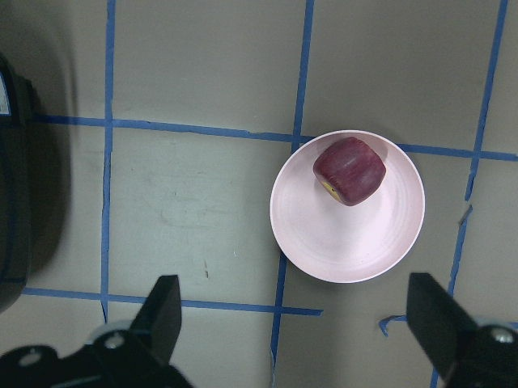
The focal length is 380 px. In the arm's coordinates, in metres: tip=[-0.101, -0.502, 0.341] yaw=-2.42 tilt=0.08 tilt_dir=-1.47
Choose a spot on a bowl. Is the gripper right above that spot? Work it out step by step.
Bowl: at (338, 242)
Going straight down, the gripper lands at: (267, 186)
Error right in the image ≈ 0.094 m
Error up in the image ≈ -0.078 m
Image right, in the arm's axes = (cos(yaw), sin(yaw)) = (cos(-2.42), sin(-2.42)) = (-0.751, -0.661)
Image up, in the arm's axes = (-sin(yaw), cos(yaw)) = (0.661, -0.751)
Move = error right × image right + error up × image up = 0.094 × (-0.751, -0.661) + (-0.078) × (0.661, -0.751) = (-0.122, -0.004) m
Target = tip + move = (-0.101, -0.502) + (-0.122, -0.004) = (-0.223, -0.506) m
Length of the move = √((-0.122)² + (-0.004)²) = 0.122 m
Lined up (within 0.02 m)? 0.122 ≥ 0.02, so no
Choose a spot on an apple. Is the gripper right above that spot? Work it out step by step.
Apple: at (348, 169)
Going straight down, the gripper lands at: (267, 186)
Error right in the image ≈ 0.087 m
Error up in the image ≈ 0.028 m
Image right, in the arm's axes = (cos(yaw), sin(yaw)) = (cos(-2.42), sin(-2.42)) = (-0.751, -0.661)
Image up, in the arm's axes = (-sin(yaw), cos(yaw)) = (0.661, -0.751)
Move = error right × image right + error up × image up = 0.087 × (-0.751, -0.661) + 0.028 × (0.661, -0.751) = (-0.047, -0.079) m
Target = tip + move = (-0.101, -0.502) + (-0.047, -0.079) = (-0.148, -0.581) m
Length of the move = √((-0.047)² + (-0.079)²) = 0.092 m
Lined up (within 0.02 m)? 0.092 ≥ 0.02, so no
